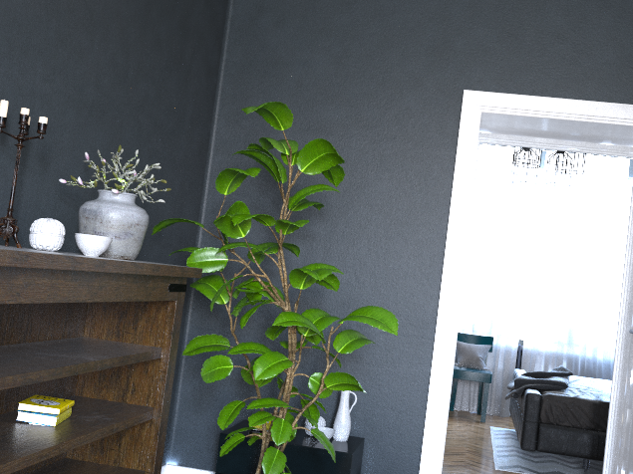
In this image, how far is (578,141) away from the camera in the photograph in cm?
548

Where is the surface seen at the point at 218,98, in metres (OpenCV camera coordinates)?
(-0.55, -0.78, 4.95)

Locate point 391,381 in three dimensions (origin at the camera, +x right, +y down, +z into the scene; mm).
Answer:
(397, 767, 4683)

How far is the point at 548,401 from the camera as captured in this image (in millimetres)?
6307

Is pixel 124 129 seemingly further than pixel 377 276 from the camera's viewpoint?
No

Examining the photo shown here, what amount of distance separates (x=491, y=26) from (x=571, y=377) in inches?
140

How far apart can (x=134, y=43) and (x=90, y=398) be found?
4.88 ft

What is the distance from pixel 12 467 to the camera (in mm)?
2373

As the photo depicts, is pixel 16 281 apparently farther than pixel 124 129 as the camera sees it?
No

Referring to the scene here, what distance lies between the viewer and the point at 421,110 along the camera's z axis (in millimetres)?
4749

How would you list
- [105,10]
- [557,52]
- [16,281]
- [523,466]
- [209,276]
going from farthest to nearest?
[523,466] > [557,52] > [209,276] > [105,10] > [16,281]

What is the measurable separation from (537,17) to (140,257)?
7.97 feet

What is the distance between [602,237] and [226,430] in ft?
18.6

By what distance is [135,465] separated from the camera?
11.3 ft

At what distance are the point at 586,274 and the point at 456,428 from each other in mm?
2265

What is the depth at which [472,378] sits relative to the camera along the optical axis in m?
8.43

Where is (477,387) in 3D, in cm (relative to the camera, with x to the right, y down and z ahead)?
(166, 155, 906)

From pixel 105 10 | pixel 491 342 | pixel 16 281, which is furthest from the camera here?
pixel 491 342

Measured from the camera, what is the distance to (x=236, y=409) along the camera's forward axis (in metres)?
3.88

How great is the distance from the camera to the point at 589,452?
6.12 meters

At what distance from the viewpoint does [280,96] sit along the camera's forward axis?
16.0 feet

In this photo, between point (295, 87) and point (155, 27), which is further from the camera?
point (295, 87)

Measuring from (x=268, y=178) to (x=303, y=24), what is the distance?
883 millimetres
